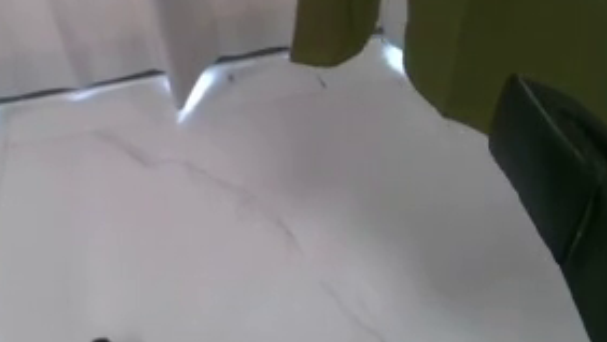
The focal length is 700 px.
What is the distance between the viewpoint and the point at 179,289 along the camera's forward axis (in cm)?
95.0

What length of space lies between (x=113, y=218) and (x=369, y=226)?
0.376 meters

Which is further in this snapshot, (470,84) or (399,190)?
(399,190)

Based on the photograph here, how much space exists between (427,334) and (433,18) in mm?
543

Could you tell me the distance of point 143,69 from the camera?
1.224 metres

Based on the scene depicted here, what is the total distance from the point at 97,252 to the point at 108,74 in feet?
1.232

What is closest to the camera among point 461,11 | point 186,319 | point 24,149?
point 461,11

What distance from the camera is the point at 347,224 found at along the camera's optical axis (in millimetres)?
1016

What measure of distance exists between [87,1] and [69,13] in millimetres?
40

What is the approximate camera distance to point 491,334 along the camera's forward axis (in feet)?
2.960

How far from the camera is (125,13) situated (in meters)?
1.137

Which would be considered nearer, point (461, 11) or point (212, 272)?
point (461, 11)

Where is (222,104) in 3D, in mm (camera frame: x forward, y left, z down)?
(1190, 142, -114)

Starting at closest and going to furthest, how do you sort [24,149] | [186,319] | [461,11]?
[461,11]
[186,319]
[24,149]

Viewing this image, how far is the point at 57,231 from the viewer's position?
102.1 cm

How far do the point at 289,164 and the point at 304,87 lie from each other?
17.7 centimetres

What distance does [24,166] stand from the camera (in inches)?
43.72

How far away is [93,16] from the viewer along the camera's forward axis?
1.129 metres

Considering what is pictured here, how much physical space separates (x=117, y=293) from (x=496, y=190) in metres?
0.548

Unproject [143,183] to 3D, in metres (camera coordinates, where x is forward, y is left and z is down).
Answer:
(1.079, 0.255, 0.022)

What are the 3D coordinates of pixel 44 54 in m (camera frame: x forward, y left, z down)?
(1.165, 0.458, -0.204)

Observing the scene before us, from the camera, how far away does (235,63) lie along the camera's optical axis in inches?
48.78

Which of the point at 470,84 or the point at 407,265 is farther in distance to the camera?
the point at 407,265
